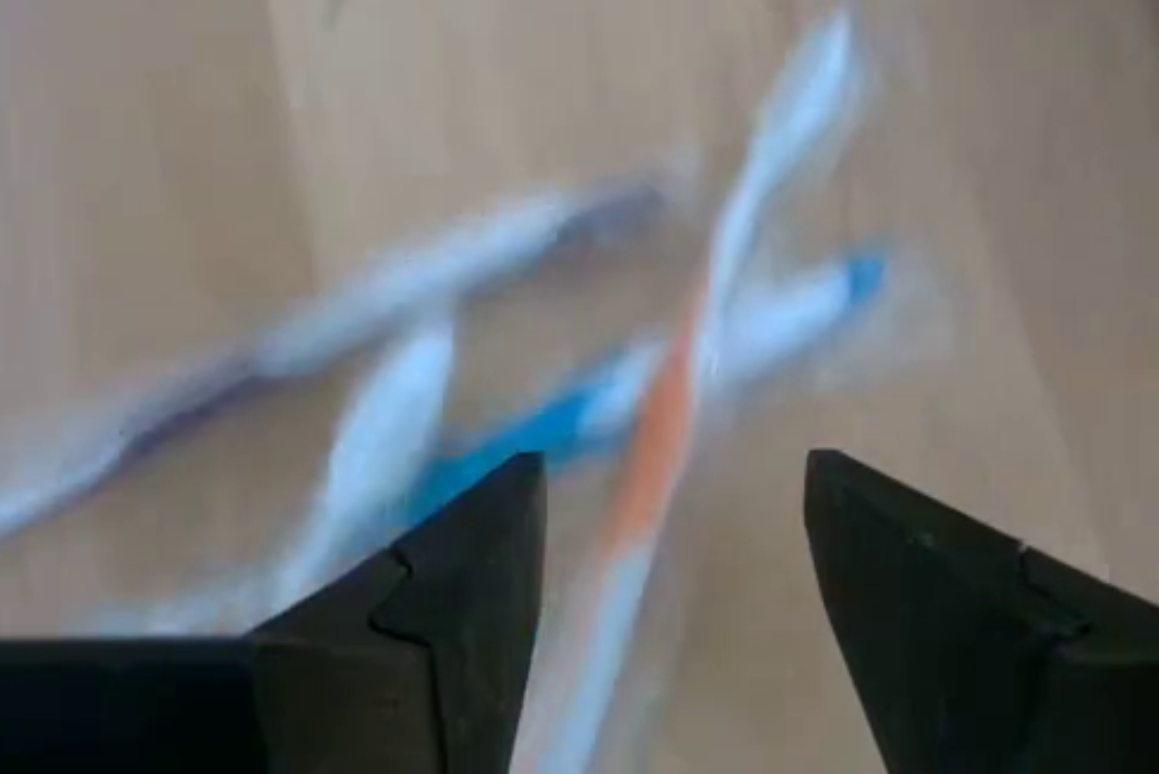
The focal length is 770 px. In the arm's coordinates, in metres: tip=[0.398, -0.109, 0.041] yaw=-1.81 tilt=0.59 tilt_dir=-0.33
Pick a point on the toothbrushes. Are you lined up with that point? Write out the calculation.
Toothbrushes: at (655, 403)
Where the gripper would land: (642, 492)
Offset right in the image ~ 0.003 m
Offset up in the image ~ 0.017 m
Image right, in the arm's axes = (cos(yaw), sin(yaw)) = (cos(-1.81), sin(-1.81)) = (-0.237, -0.972)
Image up, in the arm's axes = (-sin(yaw), cos(yaw)) = (0.972, -0.237)
Move = offset right * image right + offset up * image up = 0.003 * (-0.237, -0.972) + 0.017 * (0.972, -0.237) = (0.016, -0.007) m
Target = tip + move = (0.398, -0.109) + (0.016, -0.007) = (0.414, -0.116) m
Distance to move = sqrt(0.016**2 + (-0.007)**2) = 0.017 m
Lined up (within 0.02 m)? 0.017 < 0.02, so yes
